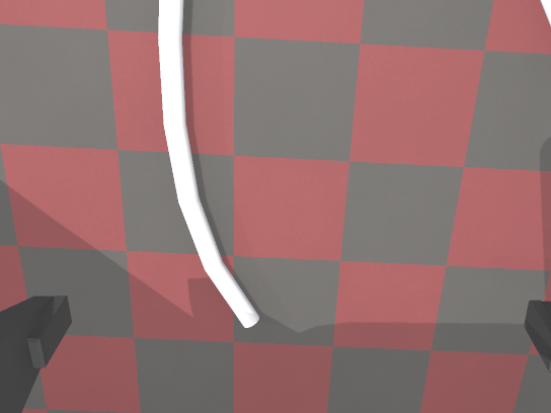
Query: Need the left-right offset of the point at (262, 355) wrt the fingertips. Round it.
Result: left: 1cm
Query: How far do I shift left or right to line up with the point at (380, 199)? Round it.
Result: right: 2cm
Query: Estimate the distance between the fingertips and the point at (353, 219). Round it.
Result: 4cm
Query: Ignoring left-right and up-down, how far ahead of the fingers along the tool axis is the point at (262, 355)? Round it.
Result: 4cm
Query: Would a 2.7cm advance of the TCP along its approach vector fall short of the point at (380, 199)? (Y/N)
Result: Y
